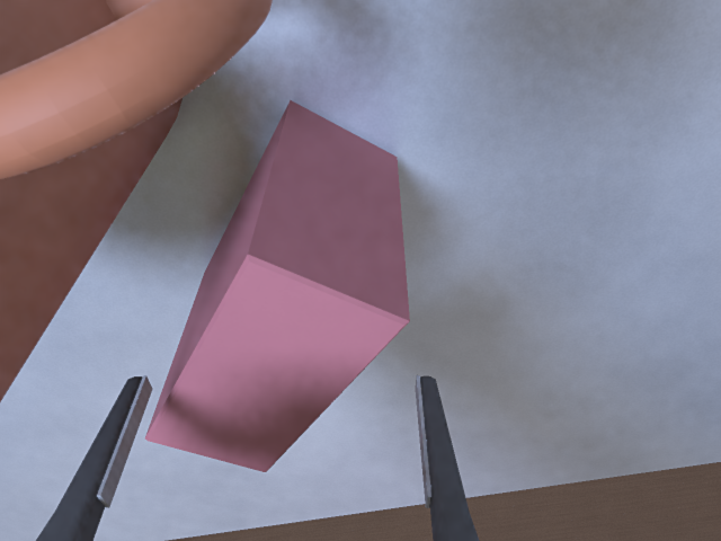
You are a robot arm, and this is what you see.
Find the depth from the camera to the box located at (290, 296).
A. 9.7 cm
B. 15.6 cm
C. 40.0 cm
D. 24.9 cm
A
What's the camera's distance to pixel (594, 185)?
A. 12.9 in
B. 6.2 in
B
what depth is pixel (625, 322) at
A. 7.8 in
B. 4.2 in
A
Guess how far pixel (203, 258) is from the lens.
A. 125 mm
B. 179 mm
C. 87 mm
B
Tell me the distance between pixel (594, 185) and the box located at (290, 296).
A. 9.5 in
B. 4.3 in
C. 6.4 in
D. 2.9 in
B
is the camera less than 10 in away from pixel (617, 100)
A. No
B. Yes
B
